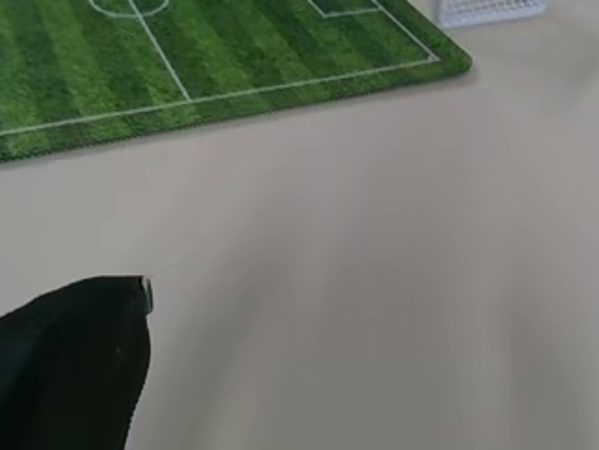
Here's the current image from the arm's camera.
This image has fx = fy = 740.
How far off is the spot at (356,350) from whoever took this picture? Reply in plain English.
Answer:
The spot at (356,350) has a depth from the camera of 18.0 centimeters.
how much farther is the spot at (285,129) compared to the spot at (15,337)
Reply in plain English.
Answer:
The front-to-back separation from the spot at (15,337) back to the spot at (285,129) is 17.7 centimeters.
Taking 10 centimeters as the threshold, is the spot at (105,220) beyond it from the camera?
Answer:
yes
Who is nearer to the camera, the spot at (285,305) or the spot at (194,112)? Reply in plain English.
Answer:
Of the two, the spot at (285,305) and the spot at (194,112), the one nearest the camera is the spot at (285,305).
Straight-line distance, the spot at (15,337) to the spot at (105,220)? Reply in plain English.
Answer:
Measured in 3D, the distance from the spot at (15,337) to the spot at (105,220) is 14.2 centimeters.
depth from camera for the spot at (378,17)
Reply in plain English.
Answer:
From where the picture was taken, the spot at (378,17) is about 32.0 centimeters away.
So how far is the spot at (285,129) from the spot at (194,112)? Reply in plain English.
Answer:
The straight-line distance between the spot at (285,129) and the spot at (194,112) is 3.2 centimeters.
